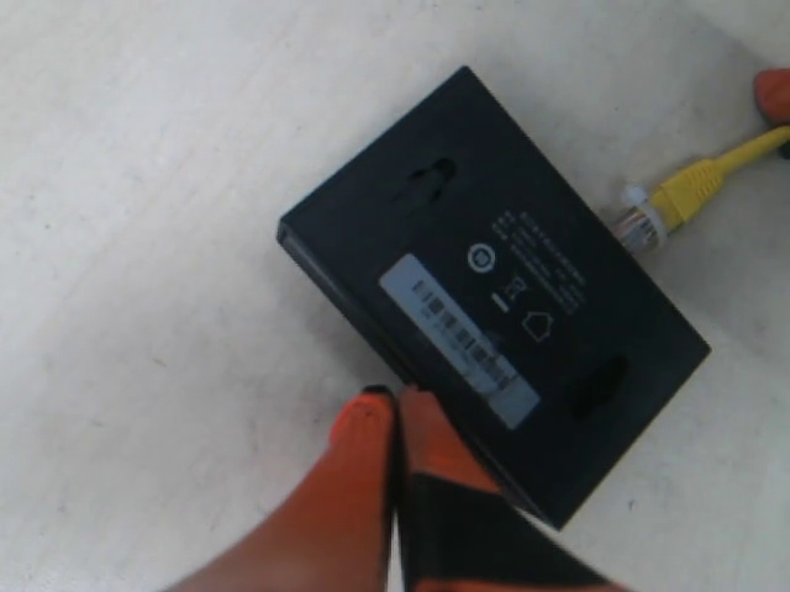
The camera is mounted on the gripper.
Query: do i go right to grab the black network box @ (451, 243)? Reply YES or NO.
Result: YES
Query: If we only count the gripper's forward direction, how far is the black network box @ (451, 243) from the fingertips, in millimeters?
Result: About 19 mm along the axis.
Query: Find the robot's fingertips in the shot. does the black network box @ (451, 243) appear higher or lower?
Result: The black network box @ (451, 243) is higher in the shot.
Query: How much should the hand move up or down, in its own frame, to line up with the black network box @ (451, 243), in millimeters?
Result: It's 33 mm up.
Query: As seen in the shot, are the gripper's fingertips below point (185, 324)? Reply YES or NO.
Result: YES.
